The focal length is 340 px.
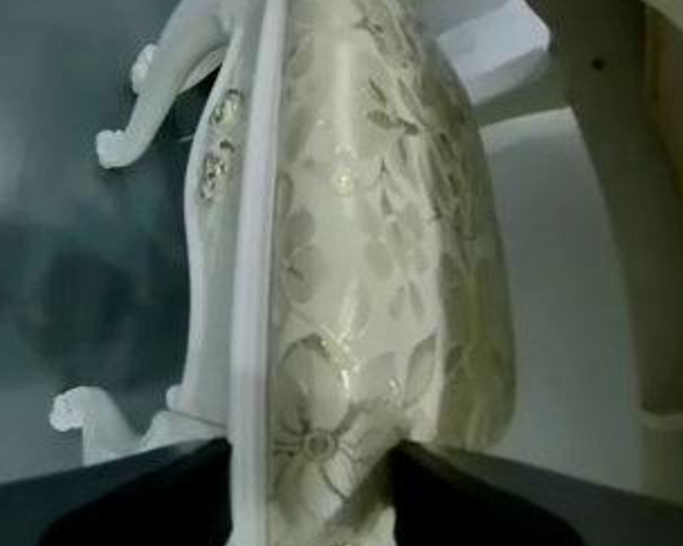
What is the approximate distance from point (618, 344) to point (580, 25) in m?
0.383

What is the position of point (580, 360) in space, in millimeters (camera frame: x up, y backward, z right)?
(-113, -383, 310)

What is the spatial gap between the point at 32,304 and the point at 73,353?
0.079 meters

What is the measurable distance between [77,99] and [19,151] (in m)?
0.120

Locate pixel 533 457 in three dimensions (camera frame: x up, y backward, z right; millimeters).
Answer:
(-244, -387, 257)

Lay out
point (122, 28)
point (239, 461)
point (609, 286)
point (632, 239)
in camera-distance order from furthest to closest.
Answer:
point (122, 28) > point (609, 286) > point (632, 239) > point (239, 461)

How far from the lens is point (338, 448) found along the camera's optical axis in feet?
0.275

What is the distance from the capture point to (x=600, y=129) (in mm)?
349

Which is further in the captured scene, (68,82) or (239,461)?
(68,82)

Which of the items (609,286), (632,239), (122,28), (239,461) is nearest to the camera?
(239,461)

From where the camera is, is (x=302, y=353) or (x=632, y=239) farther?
(x=632, y=239)

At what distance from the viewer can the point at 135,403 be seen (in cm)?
39.3

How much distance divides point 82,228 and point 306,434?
0.456 m

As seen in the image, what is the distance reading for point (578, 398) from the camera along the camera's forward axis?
37.3 cm

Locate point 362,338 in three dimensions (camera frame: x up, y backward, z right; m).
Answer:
(-0.018, -0.093, 0.006)

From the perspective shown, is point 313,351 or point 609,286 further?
point 609,286

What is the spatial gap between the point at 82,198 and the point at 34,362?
222mm

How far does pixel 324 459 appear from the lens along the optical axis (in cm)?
8.2

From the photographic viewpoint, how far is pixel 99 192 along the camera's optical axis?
1.310ft

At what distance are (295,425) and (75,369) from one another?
41.8 cm

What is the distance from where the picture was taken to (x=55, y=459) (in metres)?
0.300

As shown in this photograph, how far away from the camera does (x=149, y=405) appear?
1.335 ft

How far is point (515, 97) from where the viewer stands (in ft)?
1.438
